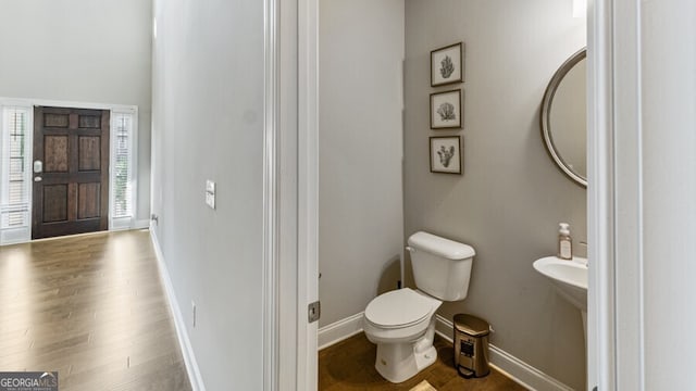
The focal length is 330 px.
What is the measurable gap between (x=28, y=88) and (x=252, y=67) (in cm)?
586

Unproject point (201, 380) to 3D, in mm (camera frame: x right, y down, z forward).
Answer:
(-754, 956, 1727)

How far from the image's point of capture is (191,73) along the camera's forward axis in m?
1.96

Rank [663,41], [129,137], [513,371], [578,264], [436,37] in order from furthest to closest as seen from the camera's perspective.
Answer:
[129,137] → [436,37] → [513,371] → [578,264] → [663,41]

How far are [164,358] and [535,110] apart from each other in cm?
270

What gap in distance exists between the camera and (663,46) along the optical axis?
37cm

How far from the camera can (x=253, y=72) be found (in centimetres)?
99

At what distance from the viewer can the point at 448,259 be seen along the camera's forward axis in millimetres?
2107

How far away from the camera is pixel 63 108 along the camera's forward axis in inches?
198

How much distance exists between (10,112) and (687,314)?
6.81 metres

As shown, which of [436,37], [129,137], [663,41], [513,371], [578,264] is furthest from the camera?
[129,137]

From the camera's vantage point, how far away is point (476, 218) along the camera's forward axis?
7.13 ft

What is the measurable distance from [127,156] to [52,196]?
3.81 feet

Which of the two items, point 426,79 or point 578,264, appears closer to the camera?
point 578,264

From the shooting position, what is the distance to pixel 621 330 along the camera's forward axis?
0.41 metres

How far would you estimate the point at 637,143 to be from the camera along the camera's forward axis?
39 cm

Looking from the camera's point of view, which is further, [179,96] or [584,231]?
[179,96]

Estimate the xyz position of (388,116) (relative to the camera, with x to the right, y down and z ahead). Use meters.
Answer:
(0.32, -0.61, 2.60)

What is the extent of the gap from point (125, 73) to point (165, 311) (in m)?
4.59

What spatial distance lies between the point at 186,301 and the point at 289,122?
188cm

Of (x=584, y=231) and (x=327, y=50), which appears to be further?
(x=327, y=50)

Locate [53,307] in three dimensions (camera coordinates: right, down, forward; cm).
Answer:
(-244, 93, 278)

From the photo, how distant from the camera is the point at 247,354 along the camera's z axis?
1067 millimetres
